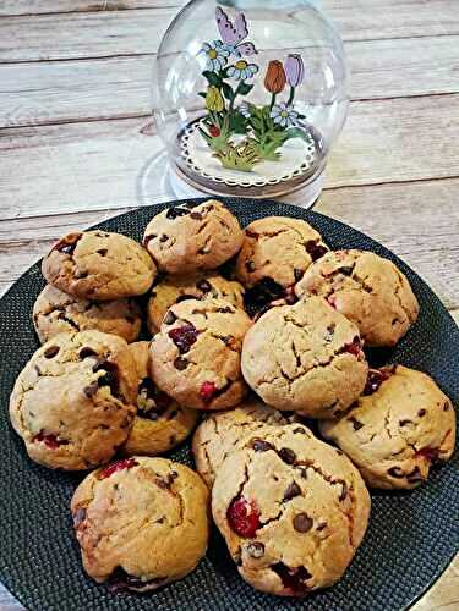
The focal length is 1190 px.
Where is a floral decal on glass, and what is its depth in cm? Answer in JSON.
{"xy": [233, 105], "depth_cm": 71.7}
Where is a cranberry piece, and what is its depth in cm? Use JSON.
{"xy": [244, 517], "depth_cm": 47.9}
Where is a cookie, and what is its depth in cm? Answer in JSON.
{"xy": [290, 511], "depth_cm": 47.7}
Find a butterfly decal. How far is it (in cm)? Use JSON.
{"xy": [234, 33], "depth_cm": 69.1}
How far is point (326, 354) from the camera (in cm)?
51.2
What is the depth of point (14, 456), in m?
0.521
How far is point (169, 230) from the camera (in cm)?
56.7
